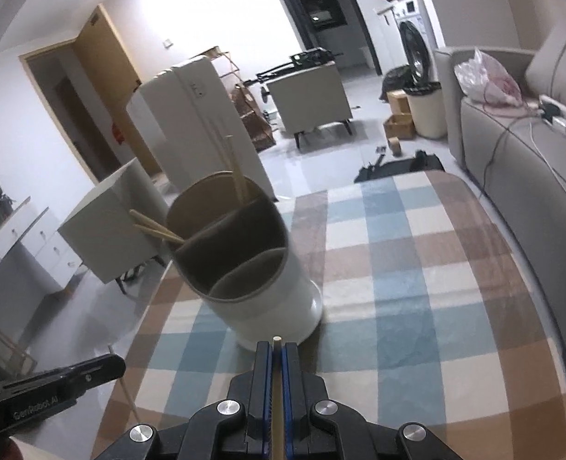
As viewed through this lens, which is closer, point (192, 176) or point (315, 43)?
point (192, 176)

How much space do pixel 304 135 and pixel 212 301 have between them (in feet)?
6.216

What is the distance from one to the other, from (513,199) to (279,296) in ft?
2.383

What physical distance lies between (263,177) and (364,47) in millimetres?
3825

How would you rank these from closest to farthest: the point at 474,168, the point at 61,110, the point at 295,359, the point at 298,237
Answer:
the point at 295,359 → the point at 298,237 → the point at 474,168 → the point at 61,110

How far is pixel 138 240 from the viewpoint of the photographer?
1086mm

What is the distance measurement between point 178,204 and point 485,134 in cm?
85.6

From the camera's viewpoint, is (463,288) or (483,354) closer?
(483,354)

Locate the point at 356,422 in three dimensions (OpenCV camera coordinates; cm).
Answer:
(2.1, 5.2, 6.4)

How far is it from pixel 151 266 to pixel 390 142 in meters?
1.324

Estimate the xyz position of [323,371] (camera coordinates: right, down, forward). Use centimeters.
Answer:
(4.3, 14.1, 26.0)

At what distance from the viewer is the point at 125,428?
0.267m

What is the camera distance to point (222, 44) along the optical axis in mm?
2329

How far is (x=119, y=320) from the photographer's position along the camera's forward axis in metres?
1.062

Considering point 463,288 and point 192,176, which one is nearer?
point 463,288

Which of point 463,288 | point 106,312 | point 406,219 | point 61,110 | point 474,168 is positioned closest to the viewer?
point 463,288

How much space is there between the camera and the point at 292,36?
89.58 inches

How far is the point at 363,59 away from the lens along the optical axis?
384.7 cm

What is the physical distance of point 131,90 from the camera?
2.294 m

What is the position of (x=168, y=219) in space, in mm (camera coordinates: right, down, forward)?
(-117, -13, 275)

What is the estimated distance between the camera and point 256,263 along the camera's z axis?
0.257m

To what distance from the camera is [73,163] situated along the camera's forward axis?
2071mm

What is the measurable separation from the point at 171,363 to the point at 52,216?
1.817 metres
